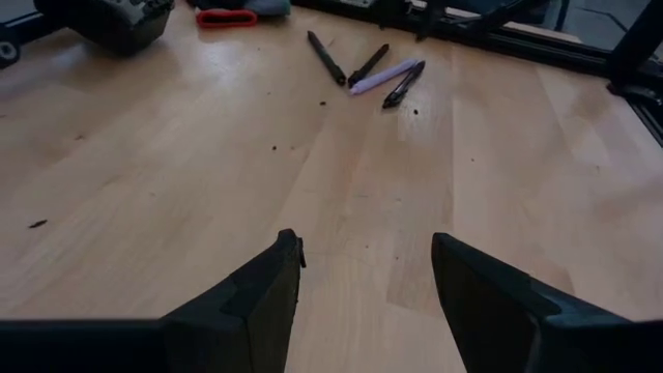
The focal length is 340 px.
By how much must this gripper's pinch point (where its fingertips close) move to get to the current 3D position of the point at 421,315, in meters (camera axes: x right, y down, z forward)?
(0.043, 0.058, 0.095)

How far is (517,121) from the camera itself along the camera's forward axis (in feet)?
1.252

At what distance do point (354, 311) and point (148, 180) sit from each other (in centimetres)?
17.8

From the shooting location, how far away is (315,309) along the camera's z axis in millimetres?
199

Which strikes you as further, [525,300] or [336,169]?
[336,169]

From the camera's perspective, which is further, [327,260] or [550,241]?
[550,241]

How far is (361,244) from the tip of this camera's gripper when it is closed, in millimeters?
128

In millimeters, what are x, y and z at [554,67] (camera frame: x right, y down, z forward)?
(339, -187, 510)

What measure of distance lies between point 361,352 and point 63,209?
214 millimetres

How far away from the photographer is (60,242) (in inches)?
8.12

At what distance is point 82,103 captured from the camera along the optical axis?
0.304 meters

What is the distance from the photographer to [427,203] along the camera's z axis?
272 mm

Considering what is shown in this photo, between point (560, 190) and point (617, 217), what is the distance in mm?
49

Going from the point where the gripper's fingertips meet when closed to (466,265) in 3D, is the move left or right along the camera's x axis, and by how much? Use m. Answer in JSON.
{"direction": "right", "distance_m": 0.022}

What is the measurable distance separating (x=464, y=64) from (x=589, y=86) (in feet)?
0.611

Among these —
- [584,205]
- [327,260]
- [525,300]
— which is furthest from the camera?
[584,205]

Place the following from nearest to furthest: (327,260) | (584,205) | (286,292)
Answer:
(286,292) < (327,260) < (584,205)

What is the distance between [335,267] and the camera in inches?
8.67

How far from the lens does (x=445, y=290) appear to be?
9.4 centimetres

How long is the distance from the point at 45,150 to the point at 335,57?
0.319 meters

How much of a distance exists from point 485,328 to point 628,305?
0.766 feet

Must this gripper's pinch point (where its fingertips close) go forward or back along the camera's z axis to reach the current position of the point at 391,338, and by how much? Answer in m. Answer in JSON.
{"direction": "forward", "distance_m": 0.083}

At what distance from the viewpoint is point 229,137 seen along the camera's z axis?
0.976ft

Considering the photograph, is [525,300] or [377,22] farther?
[377,22]

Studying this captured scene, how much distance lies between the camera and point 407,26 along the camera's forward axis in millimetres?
526

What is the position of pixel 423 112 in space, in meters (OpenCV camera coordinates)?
(0.098, -0.085, 0.369)

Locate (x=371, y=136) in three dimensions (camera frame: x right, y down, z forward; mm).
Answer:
(36, -52, 326)
